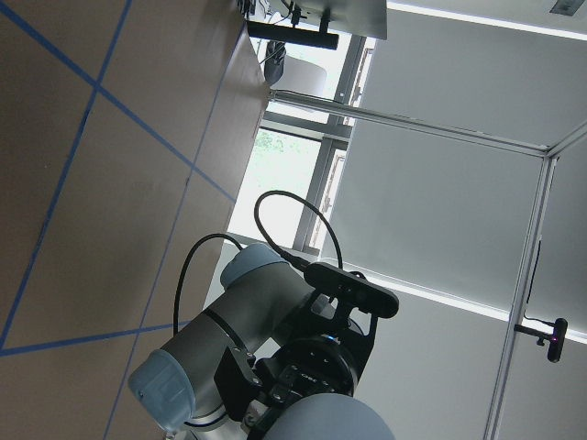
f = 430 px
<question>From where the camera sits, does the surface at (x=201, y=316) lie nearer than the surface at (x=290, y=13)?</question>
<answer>Yep.</answer>
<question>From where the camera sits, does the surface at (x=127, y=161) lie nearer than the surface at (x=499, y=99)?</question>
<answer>Yep.</answer>
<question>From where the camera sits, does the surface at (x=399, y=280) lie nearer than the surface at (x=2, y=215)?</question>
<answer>Nope.</answer>
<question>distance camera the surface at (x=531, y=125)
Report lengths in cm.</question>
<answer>About 231.1 cm.</answer>
